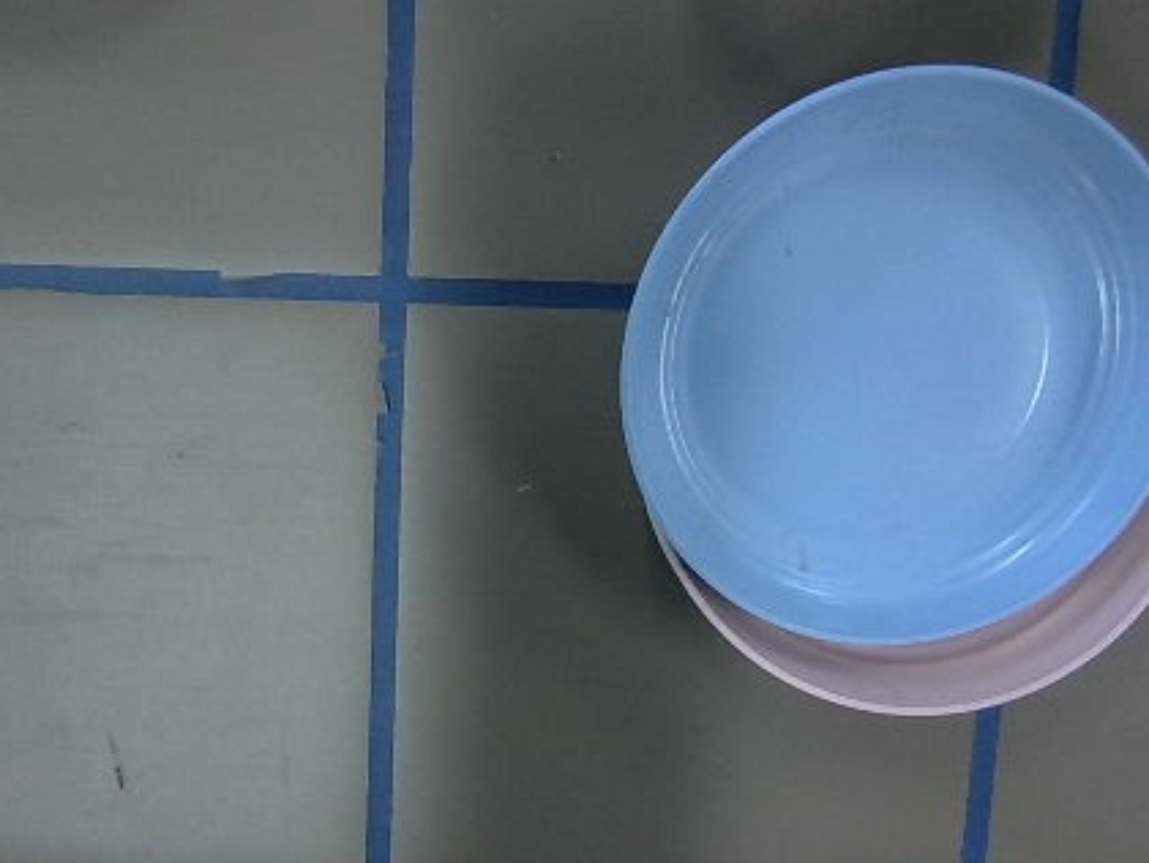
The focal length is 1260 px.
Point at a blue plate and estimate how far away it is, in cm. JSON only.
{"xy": [912, 340], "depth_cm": 47.5}
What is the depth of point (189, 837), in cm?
51.3
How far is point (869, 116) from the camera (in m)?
0.43
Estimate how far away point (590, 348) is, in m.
0.48
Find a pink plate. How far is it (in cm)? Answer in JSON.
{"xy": [967, 673], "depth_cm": 48.1}
